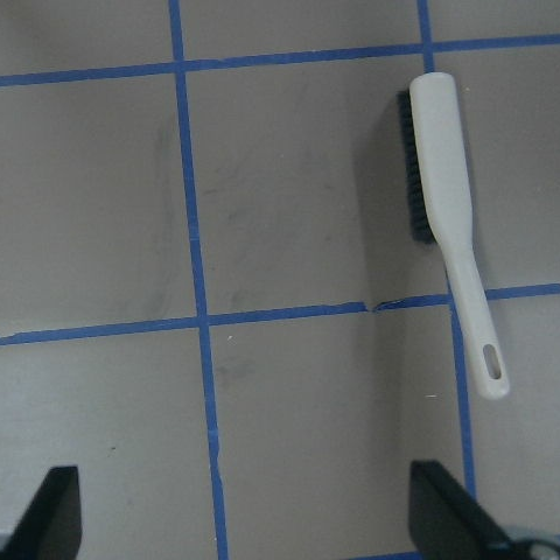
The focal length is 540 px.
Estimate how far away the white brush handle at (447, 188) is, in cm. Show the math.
Physical size ≈ 27.7 cm
Edges: (427, 74), (485, 397)
Size in the image = sqrt((485 - 427)^2 + (397 - 74)^2) = 328 px
Distance = focal length * physical size / size in the image = 540 * 27.7 / 328 = 45.6 cm
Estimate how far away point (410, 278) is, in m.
0.512
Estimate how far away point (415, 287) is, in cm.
51.3
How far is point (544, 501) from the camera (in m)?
0.514
